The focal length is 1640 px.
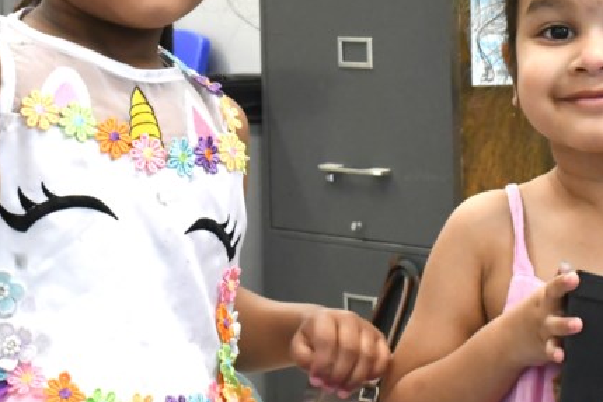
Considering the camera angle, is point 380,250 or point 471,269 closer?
point 471,269

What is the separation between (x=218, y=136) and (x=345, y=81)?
71.7 inches

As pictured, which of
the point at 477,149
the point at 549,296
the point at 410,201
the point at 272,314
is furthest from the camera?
the point at 410,201

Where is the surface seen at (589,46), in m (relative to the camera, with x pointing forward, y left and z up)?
(1.24, -0.22, 0.12)

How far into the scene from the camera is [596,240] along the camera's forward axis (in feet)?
4.20

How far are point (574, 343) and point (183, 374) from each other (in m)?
0.30

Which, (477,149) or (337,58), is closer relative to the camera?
(477,149)

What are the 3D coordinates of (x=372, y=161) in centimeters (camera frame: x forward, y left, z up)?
(310, -13, 7)

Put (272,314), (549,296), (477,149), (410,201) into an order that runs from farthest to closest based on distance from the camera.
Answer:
(410,201) → (477,149) → (272,314) → (549,296)

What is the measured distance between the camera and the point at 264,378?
136 inches

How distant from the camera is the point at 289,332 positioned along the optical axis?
1.37 meters

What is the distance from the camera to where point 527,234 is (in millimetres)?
1305

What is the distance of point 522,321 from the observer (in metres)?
1.19

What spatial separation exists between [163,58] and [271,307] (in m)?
0.23

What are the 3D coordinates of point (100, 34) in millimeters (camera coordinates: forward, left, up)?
(1281, 157, 130)

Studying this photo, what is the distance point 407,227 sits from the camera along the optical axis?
3.04m

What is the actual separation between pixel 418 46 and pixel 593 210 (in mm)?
1687

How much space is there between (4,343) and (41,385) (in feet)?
0.14

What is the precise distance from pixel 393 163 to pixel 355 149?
0.36ft

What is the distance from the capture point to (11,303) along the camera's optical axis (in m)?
1.20

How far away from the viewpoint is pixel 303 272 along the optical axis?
328 centimetres

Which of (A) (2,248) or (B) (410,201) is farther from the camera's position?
(B) (410,201)

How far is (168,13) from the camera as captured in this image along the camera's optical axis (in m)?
1.25
